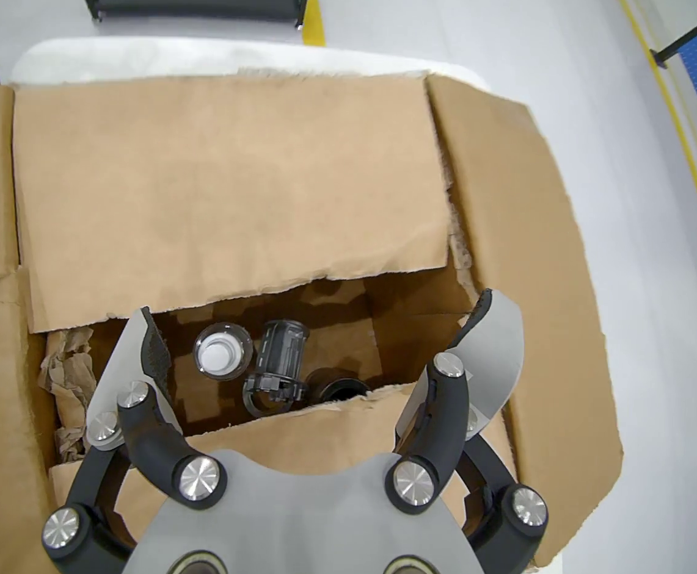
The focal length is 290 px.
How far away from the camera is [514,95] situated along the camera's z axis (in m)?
1.38

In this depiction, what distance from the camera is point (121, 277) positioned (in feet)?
0.42

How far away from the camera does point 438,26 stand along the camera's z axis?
130.3 cm

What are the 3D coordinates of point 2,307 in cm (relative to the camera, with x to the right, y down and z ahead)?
(-14.7, 0.9, 10.5)

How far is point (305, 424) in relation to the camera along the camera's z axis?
0.15 meters

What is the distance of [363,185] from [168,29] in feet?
4.49

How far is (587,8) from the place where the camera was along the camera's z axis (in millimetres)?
1721

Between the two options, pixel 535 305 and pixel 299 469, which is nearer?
pixel 299 469

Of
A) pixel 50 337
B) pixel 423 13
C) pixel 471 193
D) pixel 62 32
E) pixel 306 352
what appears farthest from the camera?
pixel 423 13

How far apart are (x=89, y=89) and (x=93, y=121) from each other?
0.061 feet

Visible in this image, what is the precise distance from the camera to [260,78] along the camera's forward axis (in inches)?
6.20

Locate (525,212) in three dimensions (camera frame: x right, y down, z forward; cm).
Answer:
(12.0, -5.1, 20.5)

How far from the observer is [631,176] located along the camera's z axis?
1.57m

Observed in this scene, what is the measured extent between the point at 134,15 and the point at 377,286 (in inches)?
55.99

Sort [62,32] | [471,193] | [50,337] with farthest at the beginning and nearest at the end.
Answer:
[62,32] → [471,193] → [50,337]

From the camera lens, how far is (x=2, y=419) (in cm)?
10.0

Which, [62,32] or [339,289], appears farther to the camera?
[62,32]

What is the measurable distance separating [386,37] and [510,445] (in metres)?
1.56

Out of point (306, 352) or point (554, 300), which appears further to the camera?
point (306, 352)

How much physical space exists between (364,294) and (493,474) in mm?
251

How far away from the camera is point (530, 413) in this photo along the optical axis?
18.2 cm

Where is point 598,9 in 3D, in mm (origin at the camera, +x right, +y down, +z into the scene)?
(1653, -1812, 1760)

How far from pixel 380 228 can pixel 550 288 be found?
5.15 inches
